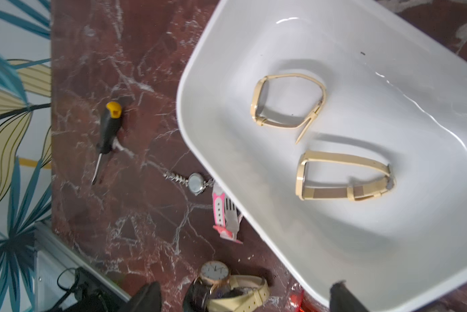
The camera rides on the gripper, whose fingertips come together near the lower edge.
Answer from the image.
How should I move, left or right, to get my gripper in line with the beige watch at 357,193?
Right.
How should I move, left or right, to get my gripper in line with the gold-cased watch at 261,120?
Right.
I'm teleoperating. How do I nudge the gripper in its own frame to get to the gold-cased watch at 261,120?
Right by 0.018 meters / up by 0.024 meters / forward by 0.159 meters.
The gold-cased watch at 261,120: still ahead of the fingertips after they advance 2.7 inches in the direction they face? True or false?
True.
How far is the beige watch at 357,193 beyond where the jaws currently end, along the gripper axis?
Approx. 0.107 meters.
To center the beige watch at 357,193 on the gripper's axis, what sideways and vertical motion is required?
Right by 0.101 meters / down by 0.022 meters.
